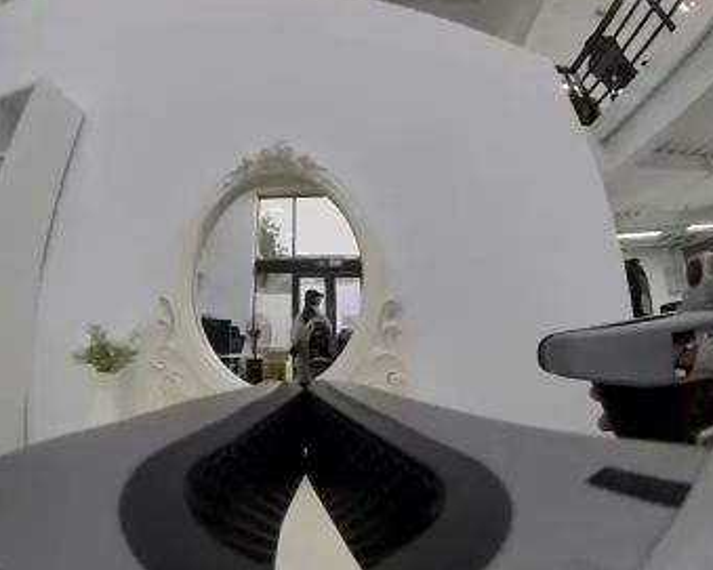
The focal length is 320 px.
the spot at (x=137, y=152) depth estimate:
86.8 cm
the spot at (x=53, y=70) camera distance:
92.3 cm
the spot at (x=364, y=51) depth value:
95.5 cm
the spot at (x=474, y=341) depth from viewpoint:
79.6 cm
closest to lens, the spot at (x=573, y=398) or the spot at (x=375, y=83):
The spot at (x=573, y=398)
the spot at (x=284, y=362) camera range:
81.7 cm
